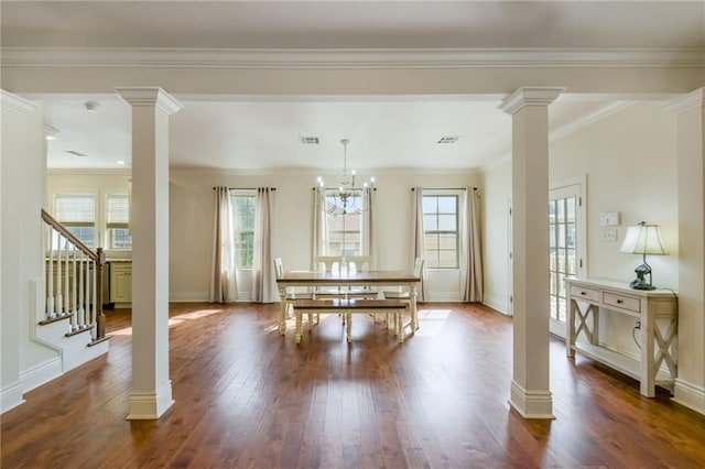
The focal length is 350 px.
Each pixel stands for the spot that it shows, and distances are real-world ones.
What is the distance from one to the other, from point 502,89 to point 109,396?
3840 mm

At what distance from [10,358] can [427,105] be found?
13.2ft

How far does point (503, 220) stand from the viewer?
234 inches

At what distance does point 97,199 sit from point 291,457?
6.97m

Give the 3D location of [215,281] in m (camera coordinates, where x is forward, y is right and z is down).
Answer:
(6.81, -2.63, 0.90)

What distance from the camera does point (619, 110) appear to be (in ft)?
11.5

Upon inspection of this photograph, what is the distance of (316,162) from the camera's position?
6.21 m

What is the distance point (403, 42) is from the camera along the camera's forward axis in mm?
2441

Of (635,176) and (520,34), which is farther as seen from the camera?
(635,176)

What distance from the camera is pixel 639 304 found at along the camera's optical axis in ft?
9.33

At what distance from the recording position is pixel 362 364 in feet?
11.4

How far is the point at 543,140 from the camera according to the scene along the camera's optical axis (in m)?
2.49

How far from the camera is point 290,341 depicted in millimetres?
4258

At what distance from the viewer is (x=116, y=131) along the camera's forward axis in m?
4.43

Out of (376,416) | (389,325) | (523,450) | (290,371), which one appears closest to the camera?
(523,450)

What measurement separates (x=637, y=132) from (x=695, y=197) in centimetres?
105

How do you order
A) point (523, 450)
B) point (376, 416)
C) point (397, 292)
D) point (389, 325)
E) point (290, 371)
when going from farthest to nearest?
1. point (397, 292)
2. point (389, 325)
3. point (290, 371)
4. point (376, 416)
5. point (523, 450)

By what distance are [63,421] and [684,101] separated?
4981 millimetres

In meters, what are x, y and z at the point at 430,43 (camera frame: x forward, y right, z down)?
(2.46, 0.54, -1.33)

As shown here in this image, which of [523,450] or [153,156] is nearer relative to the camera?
[523,450]

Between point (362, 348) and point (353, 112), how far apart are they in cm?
259

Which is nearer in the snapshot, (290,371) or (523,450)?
(523,450)

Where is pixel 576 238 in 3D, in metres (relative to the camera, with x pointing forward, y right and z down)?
(4.09, 2.59, 0.04)
